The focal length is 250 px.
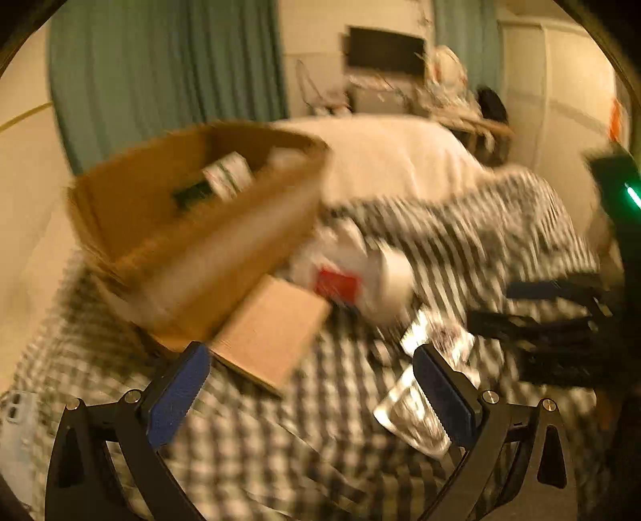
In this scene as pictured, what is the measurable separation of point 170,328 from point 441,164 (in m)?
0.581

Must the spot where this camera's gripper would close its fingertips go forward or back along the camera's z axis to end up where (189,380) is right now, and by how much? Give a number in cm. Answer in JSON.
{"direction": "back", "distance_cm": 4.8}

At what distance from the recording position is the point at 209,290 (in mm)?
179

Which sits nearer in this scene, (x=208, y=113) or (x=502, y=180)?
(x=502, y=180)

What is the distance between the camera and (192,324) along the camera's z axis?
0.175 meters

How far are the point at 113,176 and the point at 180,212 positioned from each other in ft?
0.398

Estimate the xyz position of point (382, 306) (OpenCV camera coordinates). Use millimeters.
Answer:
(65, 29, 216)

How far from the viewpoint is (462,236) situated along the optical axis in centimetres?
26.0

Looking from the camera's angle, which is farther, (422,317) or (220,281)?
(422,317)

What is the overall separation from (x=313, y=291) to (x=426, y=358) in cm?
16.6

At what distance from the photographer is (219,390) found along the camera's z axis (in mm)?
189

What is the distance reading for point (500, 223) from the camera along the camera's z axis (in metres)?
0.273

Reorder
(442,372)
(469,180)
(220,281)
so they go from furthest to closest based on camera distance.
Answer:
1. (469,180)
2. (220,281)
3. (442,372)

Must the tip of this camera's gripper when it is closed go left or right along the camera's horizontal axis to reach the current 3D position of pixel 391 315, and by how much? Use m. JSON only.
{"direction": "right", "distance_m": 0.075}

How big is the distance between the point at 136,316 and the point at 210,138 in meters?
0.336

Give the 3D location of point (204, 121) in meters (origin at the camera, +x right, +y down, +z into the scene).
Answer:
(-1.021, -1.458, 1.864)

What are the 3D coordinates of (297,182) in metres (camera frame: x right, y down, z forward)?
(-0.013, -0.090, 0.232)

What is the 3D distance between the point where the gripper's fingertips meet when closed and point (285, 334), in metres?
0.091

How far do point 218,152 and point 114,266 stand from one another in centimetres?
33.2

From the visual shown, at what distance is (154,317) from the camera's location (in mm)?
136

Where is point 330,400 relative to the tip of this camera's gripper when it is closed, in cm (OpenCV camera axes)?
(1.7, 7.5, 6.3)

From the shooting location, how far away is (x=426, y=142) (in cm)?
51.3

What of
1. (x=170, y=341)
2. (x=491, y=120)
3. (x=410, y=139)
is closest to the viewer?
(x=170, y=341)

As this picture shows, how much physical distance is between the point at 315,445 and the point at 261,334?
0.356ft

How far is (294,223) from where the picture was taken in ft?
0.867

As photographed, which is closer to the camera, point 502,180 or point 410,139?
point 502,180

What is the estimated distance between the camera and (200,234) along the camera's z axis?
146 millimetres
